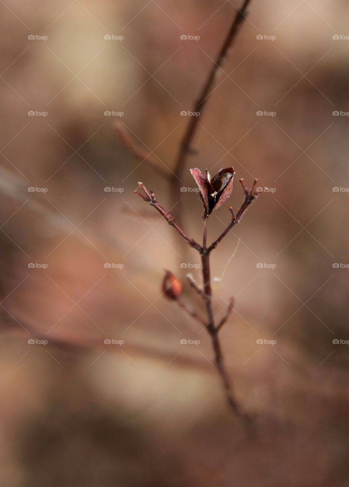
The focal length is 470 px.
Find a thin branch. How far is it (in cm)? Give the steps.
Position in the image: (239, 213)
Edge pixels: (209, 252), (258, 179)
Apparent size = √((258 − 209)² + (252 − 179)²) = 88 px
Actual size ≈ 1.8 cm
Distance from the camera = focal length × actual size / apparent size = 470 × 1.8 / 88 = 9.6 cm
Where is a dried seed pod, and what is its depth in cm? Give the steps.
Position in the image: (214, 188)
Edge pixels: (206, 217), (220, 169)
Apparent size = √((220 − 206)² + (217 − 169)²) = 50 px
Actual size ≈ 1.0 cm
Distance from the camera = focal length × actual size / apparent size = 470 × 1.0 / 50 = 9.4 cm
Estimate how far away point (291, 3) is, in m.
0.138
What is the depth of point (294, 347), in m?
0.143
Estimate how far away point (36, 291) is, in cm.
14.4
